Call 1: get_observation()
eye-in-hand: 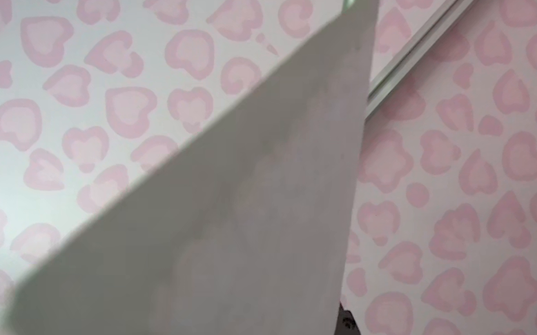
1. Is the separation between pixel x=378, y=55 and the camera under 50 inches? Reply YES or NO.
YES
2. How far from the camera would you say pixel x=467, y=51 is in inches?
Close to 26.0 inches.
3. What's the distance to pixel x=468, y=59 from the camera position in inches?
I'd estimate 26.0 inches.
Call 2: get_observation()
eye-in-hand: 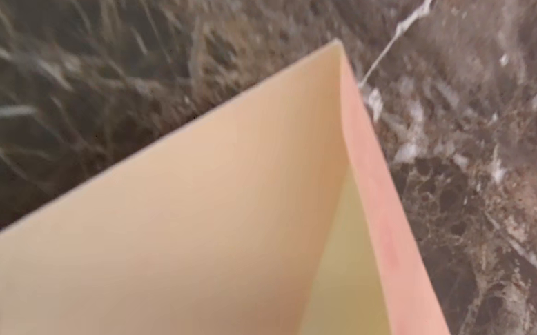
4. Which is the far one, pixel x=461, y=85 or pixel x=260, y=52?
It's pixel x=461, y=85.
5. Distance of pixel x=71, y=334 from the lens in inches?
4.6 inches from the camera.
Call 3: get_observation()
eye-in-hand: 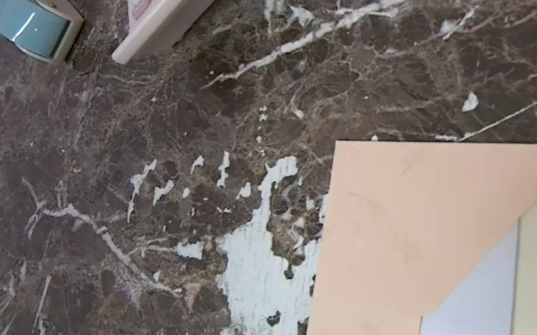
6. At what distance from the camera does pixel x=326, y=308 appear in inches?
Maybe 8.8 inches.
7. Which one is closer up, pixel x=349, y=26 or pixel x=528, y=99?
Pixel x=528, y=99, I think.
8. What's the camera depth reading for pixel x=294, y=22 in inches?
Estimated at 11.1 inches.
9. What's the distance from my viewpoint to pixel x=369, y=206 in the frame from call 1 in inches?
About 26.5 inches.
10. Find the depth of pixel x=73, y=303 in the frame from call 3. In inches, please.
14.9 inches from the camera.
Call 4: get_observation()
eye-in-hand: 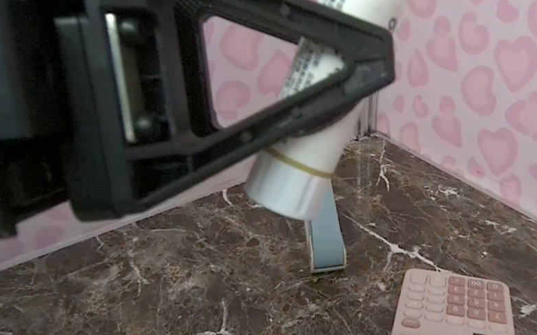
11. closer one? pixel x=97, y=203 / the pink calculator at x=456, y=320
It looks like pixel x=97, y=203 is nearer.
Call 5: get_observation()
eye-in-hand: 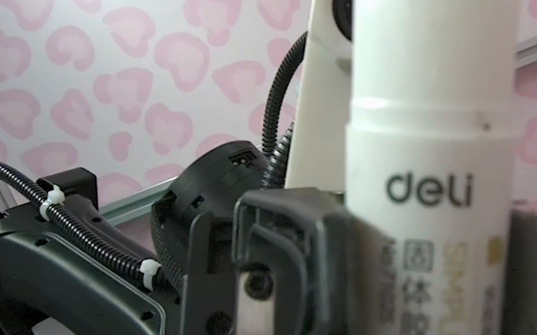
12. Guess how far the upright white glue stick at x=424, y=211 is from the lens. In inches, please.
It's about 2.1 inches away.
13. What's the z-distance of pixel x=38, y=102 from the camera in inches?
29.3 inches.
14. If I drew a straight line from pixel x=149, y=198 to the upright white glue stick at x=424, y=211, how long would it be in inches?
Looks like 26.1 inches.
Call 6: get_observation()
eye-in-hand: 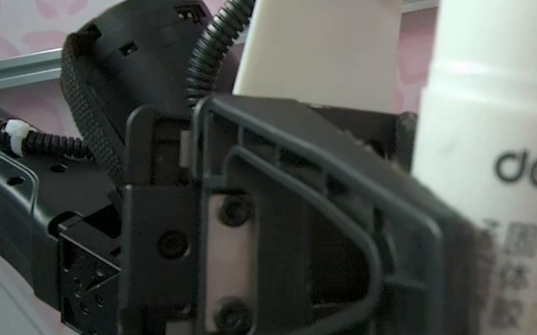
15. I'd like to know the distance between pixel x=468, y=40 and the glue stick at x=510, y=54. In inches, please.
0.2 inches or so.
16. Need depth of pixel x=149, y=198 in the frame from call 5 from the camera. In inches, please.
Around 27.4 inches.
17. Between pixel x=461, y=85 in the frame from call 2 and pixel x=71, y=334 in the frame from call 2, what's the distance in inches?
Looks like 4.9 inches.
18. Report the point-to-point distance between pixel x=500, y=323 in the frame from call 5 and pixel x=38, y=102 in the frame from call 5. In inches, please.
~30.0 inches
